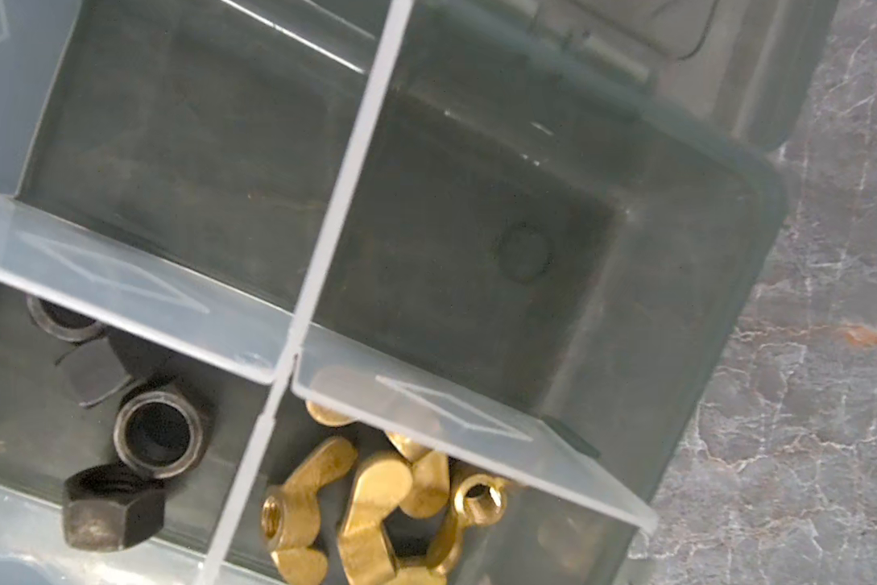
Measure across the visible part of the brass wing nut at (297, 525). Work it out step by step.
Actual size ~ 3.4 cm
Endpoints: (284, 578), (318, 445)
Size in the image = sqrt((318 - 284)**2 + (578 - 445)**2) = 137 px
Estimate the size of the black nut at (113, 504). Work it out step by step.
Actual size ~ 2.0 cm
Endpoints: (113, 463), (113, 550)
Size in the image = 550 - 463 = 87 px
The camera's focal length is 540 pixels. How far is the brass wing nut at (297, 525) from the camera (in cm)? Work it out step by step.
Depth = focal length * actual size / size in the image = 540 * 3.4 / 137 = 13.4 cm
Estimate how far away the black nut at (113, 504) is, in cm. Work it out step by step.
Depth = focal length * actual size / size in the image = 540 * 2.0 / 87 = 12.4 cm
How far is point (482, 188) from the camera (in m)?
0.140
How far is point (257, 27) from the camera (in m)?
0.129
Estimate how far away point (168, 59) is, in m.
0.128
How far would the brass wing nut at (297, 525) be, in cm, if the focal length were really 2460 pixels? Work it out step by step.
Depth = focal length * actual size / size in the image = 2460 * 3.4 / 137 = 61.1 cm
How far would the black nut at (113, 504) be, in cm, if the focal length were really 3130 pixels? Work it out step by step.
Depth = focal length * actual size / size in the image = 3130 * 2.0 / 87 = 72.0 cm
